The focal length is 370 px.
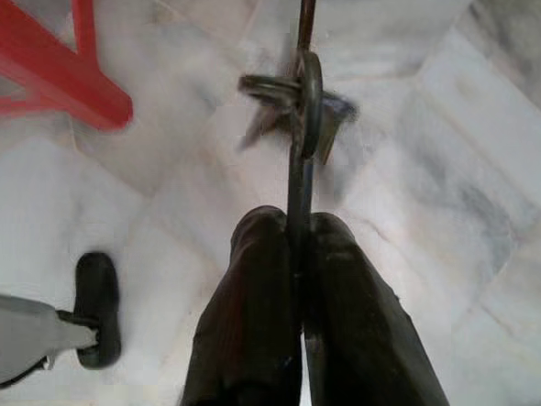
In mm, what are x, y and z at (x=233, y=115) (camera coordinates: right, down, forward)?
(-68, -160, 677)

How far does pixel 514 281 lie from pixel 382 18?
0.54 m

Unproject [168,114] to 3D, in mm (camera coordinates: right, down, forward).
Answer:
(-189, -165, 682)

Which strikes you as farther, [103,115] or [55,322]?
[103,115]

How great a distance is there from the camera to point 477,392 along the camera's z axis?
0.65 meters

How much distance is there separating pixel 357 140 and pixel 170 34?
401 mm

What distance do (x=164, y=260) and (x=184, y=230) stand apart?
0.07 metres

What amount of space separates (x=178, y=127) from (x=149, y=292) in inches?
12.05

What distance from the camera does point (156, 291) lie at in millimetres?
667

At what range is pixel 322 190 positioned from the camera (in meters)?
0.67

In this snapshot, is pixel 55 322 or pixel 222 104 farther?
pixel 222 104

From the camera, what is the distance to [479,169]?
0.66 m

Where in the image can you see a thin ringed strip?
(304, 94)

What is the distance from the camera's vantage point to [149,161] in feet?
2.23

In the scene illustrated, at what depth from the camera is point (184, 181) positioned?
675mm

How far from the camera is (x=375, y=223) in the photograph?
66.2 cm

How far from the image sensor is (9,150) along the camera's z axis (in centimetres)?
68.9

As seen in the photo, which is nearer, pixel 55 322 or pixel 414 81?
pixel 55 322
